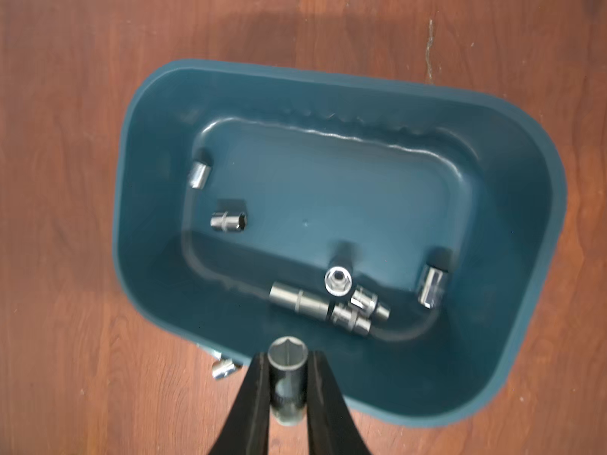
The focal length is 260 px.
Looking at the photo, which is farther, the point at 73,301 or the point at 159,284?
the point at 73,301

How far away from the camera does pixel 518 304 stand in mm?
127

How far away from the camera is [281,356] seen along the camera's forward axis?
83mm

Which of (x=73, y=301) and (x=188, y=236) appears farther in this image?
(x=73, y=301)

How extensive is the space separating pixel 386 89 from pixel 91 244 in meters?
0.31

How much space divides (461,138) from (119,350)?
0.36 meters

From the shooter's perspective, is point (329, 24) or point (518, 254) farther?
point (329, 24)

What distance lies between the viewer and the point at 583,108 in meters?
0.17

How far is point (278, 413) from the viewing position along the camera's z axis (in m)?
0.09

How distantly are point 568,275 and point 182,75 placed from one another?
0.28m

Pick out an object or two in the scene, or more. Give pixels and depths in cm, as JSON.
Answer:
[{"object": "steel socket", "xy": [287, 388], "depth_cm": 8.2}, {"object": "teal storage box", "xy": [521, 196], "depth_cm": 13.7}]

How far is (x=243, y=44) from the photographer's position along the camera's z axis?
202mm

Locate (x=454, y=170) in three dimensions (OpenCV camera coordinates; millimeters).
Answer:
(104, -37, 181)

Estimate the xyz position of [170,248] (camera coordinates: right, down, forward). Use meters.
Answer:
(-0.117, 0.017, 0.218)

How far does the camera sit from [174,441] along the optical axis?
0.27 m

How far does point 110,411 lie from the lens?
0.28 meters

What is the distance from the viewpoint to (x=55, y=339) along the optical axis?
0.29 m

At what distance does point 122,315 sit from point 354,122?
11.30 inches
